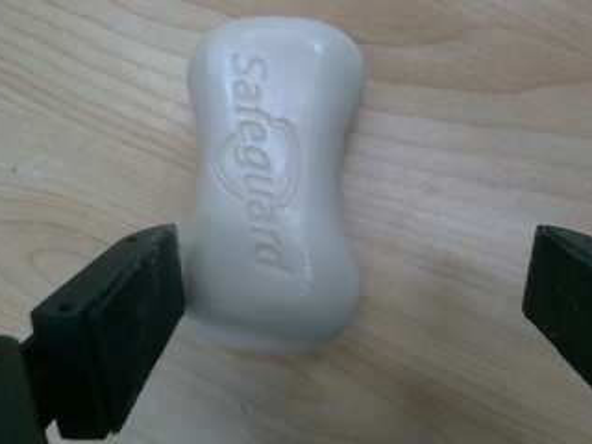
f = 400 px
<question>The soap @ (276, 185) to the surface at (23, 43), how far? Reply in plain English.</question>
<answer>Somewhere around 0.116 meters.</answer>
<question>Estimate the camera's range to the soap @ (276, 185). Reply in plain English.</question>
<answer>Its depth is about 0.099 meters.</answer>
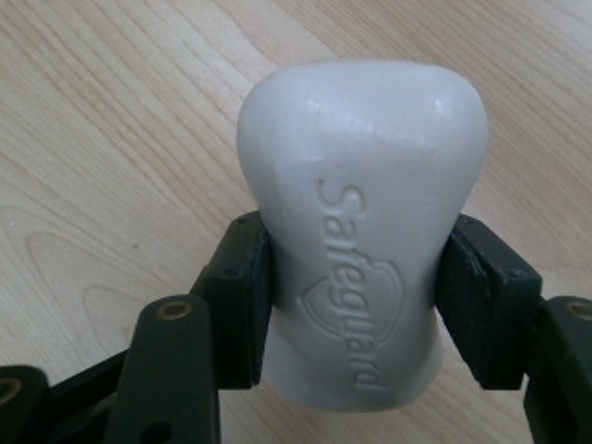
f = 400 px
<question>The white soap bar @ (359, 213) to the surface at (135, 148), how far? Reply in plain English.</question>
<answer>~0.112 meters</answer>
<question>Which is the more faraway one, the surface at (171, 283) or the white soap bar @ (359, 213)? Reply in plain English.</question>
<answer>Probably the surface at (171, 283).</answer>
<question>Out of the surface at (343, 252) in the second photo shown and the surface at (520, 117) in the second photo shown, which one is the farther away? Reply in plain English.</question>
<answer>The more distant is the surface at (520, 117) in the second photo shown.</answer>
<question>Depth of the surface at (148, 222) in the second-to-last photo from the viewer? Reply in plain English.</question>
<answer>It's 0.133 meters away.</answer>
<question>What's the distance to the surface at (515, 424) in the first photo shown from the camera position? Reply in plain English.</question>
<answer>0.114 meters.</answer>
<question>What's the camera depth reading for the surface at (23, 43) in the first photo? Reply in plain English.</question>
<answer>0.147 meters.</answer>
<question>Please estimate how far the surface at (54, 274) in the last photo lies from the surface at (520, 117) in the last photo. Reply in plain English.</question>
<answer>That's roughly 0.186 meters.</answer>
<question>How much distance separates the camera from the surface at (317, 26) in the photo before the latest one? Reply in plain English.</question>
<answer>Looks like 0.108 meters.</answer>
